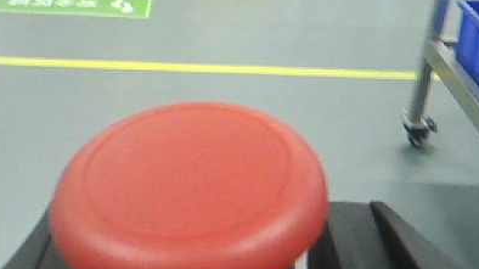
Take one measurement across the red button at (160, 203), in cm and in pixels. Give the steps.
Physical size ≈ 3.8 cm
Opposite edges: (52, 203), (326, 203)
Size in the image = 326 - 52 = 274 px
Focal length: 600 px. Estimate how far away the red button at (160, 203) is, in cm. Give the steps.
Depth = focal length · physical size / size in the image = 600 · 3.8 / 274 = 8.3 cm
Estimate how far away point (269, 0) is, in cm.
314.8
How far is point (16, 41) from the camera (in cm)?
256.3
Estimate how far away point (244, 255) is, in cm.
7.4
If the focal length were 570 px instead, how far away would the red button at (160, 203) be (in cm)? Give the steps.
Depth = focal length · physical size / size in the image = 570 · 3.8 / 274 = 7.9 cm
